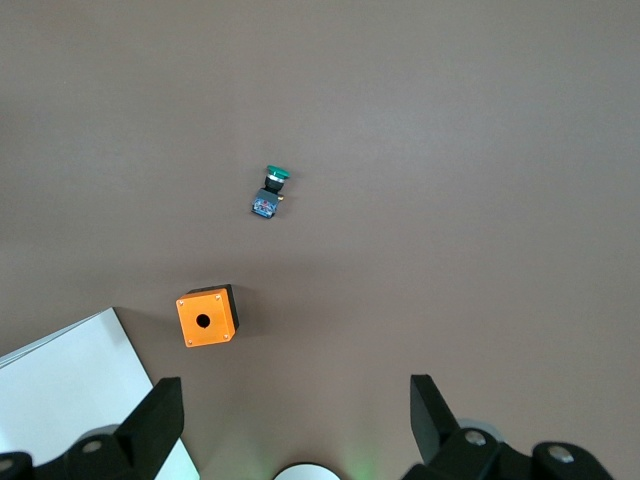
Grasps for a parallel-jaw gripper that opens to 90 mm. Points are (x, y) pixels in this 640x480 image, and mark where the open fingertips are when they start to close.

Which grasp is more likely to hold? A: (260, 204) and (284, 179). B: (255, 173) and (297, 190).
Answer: B

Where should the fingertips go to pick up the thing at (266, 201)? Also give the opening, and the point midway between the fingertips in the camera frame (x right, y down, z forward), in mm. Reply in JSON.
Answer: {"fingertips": [[255, 185], [288, 198]], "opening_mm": 56, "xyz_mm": [-81, -79, 624]}

